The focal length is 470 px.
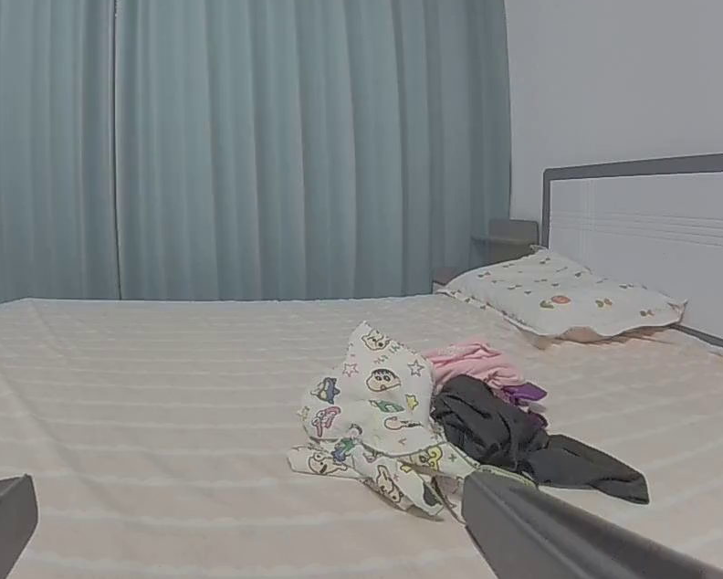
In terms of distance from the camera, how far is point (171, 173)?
5.786 feet

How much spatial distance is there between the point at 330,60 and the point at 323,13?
211mm

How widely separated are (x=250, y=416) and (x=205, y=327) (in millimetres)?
581

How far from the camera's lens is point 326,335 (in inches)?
48.55

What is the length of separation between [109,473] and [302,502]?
9.76 inches

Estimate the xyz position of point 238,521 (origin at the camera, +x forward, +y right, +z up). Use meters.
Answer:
(0.482, -0.124, -0.256)

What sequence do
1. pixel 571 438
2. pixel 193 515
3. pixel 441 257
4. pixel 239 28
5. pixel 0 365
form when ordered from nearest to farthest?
1. pixel 193 515
2. pixel 571 438
3. pixel 0 365
4. pixel 239 28
5. pixel 441 257

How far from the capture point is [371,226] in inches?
78.68

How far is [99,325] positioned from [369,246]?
115.8 cm

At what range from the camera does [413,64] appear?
1.919 m

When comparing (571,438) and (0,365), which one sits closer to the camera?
(571,438)

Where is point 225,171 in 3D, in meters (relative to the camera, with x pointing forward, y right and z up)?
(1.815, -0.535, 0.477)

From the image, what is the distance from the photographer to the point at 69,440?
58.3 cm

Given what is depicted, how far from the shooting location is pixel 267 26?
1745mm

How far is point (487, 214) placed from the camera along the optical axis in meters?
2.144

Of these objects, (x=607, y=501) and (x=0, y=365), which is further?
(x=0, y=365)

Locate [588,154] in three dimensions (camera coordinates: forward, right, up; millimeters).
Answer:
(1569, 792, 441)

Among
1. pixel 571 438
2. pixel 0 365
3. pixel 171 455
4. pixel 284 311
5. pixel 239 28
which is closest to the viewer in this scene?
pixel 171 455

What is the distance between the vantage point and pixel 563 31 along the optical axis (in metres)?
1.597

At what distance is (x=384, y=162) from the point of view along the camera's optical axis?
1.961 metres

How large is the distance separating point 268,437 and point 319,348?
446 mm

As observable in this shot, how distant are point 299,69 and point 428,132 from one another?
60.3 centimetres

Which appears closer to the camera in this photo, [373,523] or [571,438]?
[373,523]
